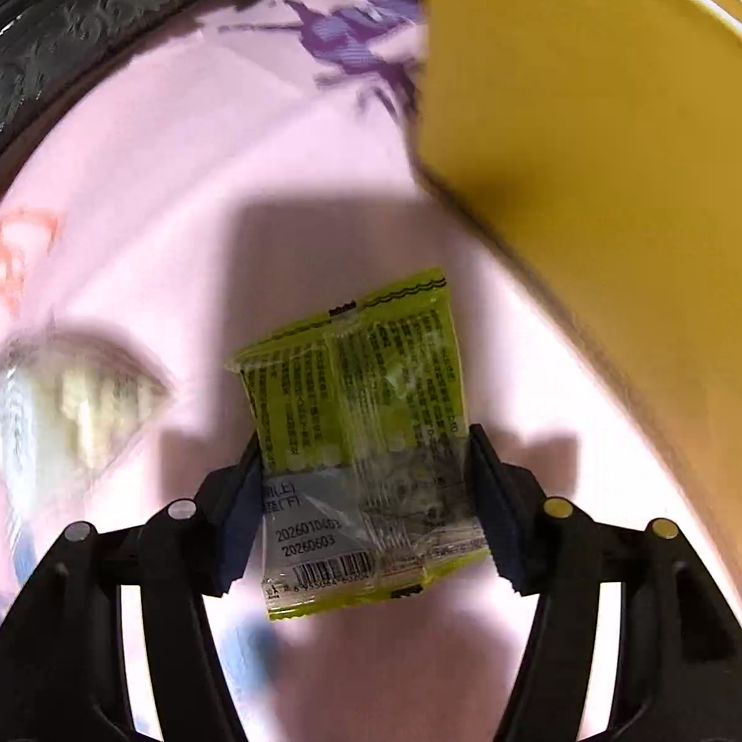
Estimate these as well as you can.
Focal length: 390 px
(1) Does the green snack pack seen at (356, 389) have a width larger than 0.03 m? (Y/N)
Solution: Y
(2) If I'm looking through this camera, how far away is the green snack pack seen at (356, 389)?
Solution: Roughly 10.0 cm
